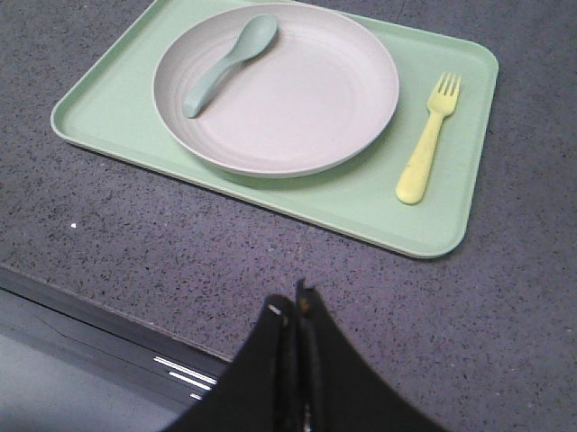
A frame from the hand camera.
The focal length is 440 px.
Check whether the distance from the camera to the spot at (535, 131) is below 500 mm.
yes

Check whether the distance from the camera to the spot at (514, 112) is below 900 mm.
yes

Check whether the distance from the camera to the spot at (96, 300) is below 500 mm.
yes

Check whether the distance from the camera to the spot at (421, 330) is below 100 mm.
no

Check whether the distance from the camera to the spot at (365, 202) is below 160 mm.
no

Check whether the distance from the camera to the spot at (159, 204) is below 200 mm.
no

